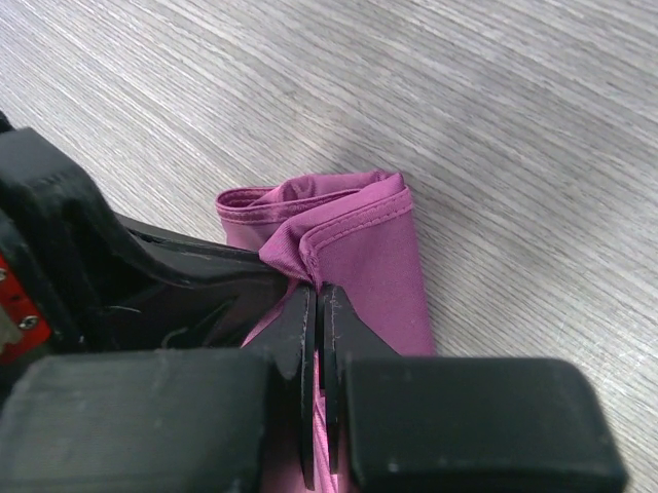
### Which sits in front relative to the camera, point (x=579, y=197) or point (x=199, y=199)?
point (x=579, y=197)

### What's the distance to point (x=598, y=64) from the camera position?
5.2 inches

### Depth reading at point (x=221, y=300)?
5.1 inches

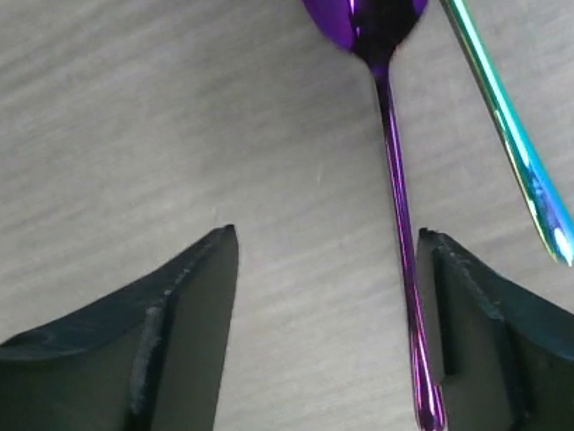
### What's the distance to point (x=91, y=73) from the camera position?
7.0 inches

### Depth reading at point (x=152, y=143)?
7.4 inches

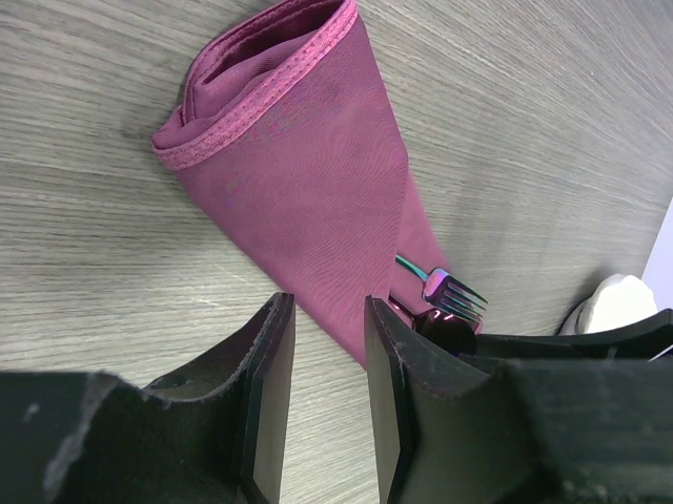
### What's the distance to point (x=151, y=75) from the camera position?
5.5 inches

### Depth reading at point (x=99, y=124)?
5.3 inches

